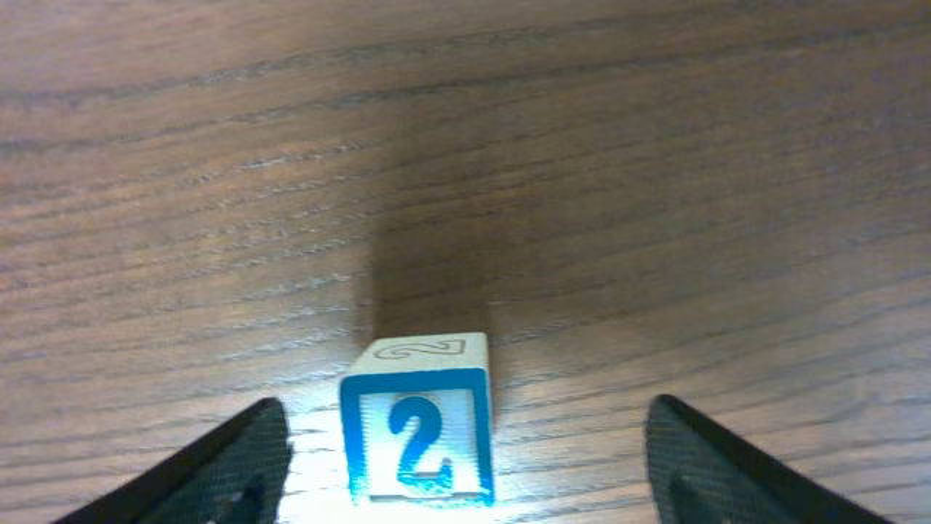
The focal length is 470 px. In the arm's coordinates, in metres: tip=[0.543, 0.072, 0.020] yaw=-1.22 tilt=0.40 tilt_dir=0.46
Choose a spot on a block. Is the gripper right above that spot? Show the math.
Block: pixel (415, 395)
Going straight down, the gripper lands at: (460, 433)
Error right in the picture: about -0.009 m
Error up in the picture: about 0.008 m
Picture right, in the arm's axes = (cos(yaw), sin(yaw)) = (cos(-1.22), sin(-1.22)) = (0.344, -0.939)
Picture up, in the arm's axes = (-sin(yaw), cos(yaw)) = (0.939, 0.344)
Move = error right * picture right + error up * picture up = -0.009 * (0.344, -0.939) + 0.008 * (0.939, 0.344) = (0.004, 0.011) m
Goal = tip + move = (0.543, 0.072) + (0.004, 0.011) = (0.547, 0.083) m
Distance to move = sqrt(0.004^2 + 0.011^2) = 0.012 m
Lined up (within 0.02 m)? 0.012 < 0.02, so yes
